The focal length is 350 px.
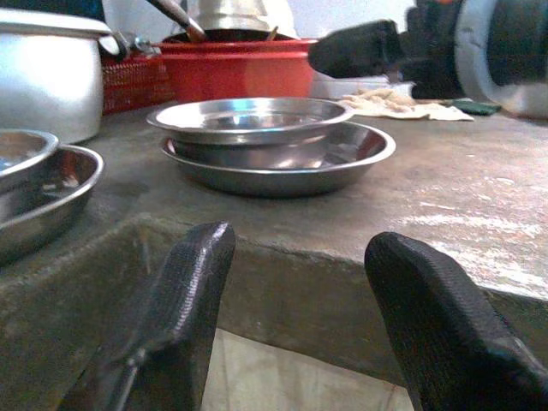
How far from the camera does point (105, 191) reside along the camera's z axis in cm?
26.4

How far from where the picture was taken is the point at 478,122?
1.659 ft

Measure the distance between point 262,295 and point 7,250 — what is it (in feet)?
0.441

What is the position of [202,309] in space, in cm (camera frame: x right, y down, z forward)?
(-1.4, 2.0, 6.5)

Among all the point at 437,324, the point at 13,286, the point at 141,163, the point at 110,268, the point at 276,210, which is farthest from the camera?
the point at 141,163

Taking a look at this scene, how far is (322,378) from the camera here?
0.250m

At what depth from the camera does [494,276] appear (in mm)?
167

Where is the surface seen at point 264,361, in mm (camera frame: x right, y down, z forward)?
(-10, 119, 263)

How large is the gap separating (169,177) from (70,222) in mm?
105

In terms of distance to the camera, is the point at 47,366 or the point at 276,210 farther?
the point at 276,210

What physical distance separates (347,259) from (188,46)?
1.323 ft

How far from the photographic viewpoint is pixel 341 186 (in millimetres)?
255

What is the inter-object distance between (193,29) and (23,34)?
0.178 meters

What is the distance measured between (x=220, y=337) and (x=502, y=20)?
260 mm

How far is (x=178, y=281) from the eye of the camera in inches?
2.59

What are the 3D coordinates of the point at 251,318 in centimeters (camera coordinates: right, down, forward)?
(-1.7, 7.6, 23.5)

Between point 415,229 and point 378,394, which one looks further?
point 378,394

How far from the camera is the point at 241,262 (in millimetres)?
212

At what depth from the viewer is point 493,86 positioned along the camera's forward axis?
0.585 ft

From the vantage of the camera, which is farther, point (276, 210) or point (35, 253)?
point (276, 210)

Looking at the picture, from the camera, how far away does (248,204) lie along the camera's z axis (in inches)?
9.63

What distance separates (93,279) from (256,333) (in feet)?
0.365

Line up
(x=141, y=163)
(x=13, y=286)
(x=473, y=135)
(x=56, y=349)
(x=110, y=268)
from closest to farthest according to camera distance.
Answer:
1. (x=13, y=286)
2. (x=56, y=349)
3. (x=110, y=268)
4. (x=141, y=163)
5. (x=473, y=135)
